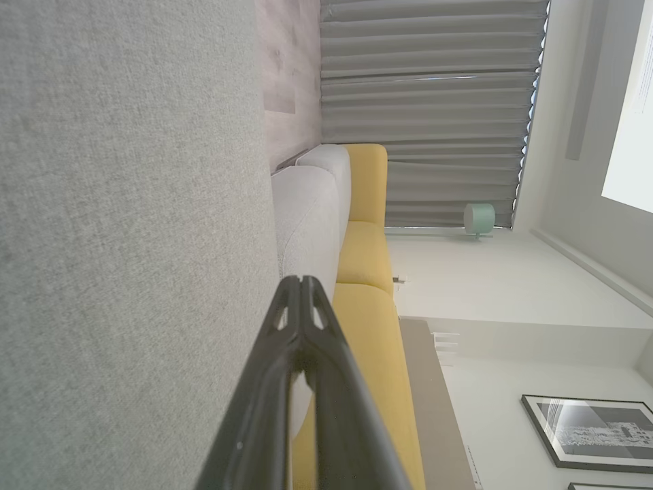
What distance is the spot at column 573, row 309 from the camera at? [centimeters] 212.7 centimeters
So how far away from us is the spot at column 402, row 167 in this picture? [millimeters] 3616 millimeters
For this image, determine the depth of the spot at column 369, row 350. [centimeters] 126.2 centimeters
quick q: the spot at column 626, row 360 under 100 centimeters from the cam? no
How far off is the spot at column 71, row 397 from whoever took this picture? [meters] 0.122 meters
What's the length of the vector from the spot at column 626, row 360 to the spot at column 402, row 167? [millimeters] 2404 millimeters
